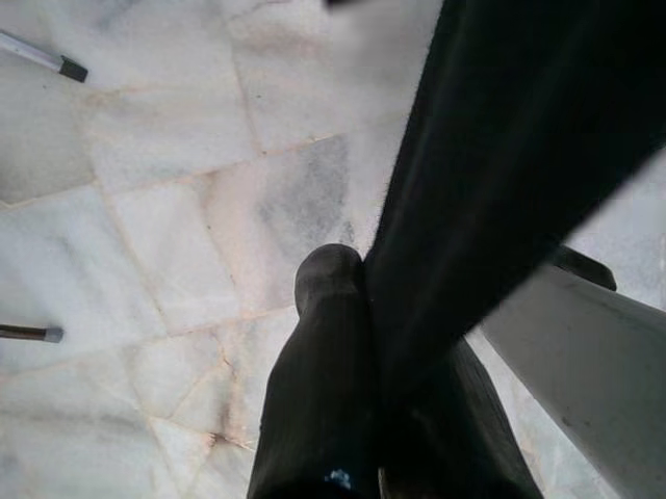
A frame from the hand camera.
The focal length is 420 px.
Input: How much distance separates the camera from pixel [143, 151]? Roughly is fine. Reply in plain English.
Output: 64 cm, roughly.
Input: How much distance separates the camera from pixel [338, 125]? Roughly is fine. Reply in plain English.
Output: 61 cm, roughly.
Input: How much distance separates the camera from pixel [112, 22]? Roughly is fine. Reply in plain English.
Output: 60 cm, roughly.
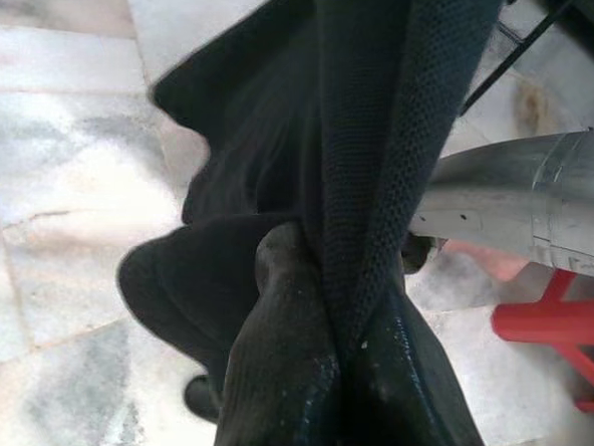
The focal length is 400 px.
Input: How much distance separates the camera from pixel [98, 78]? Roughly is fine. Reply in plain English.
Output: 69 cm, roughly.
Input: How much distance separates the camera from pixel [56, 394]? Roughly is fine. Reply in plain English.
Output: 57 cm, roughly.
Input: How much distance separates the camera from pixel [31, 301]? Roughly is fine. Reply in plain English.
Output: 58 cm, roughly.
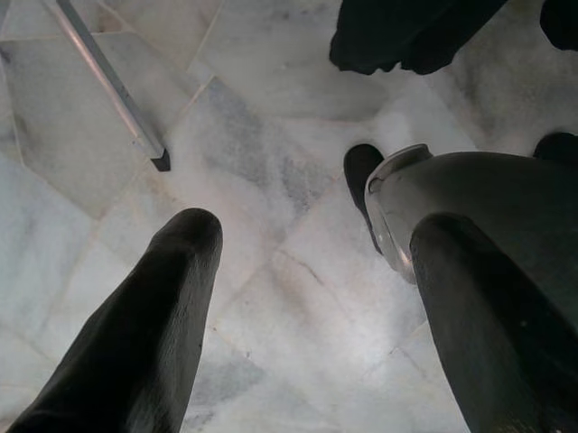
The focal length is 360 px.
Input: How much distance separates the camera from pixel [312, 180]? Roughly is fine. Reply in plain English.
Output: 58 cm, roughly.
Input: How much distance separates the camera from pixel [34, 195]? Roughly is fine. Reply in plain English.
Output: 62 cm, roughly.
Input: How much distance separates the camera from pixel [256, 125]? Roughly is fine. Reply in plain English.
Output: 57 cm, roughly.
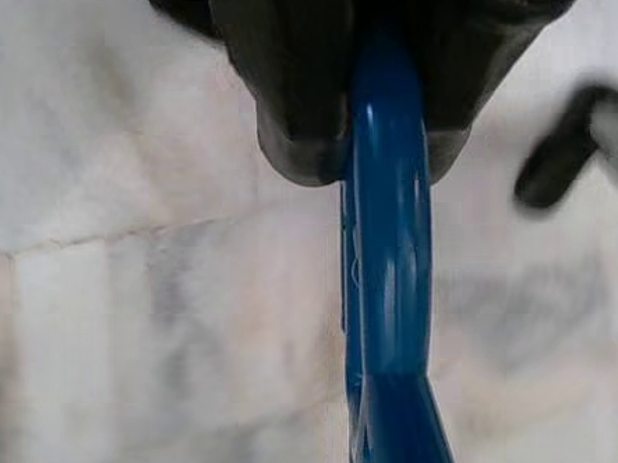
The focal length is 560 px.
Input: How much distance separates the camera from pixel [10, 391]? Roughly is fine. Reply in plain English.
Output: 69 cm, roughly.
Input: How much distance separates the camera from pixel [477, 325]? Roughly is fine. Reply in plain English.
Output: 71 cm, roughly.
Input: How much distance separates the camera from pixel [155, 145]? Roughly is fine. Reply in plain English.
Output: 64 cm, roughly.
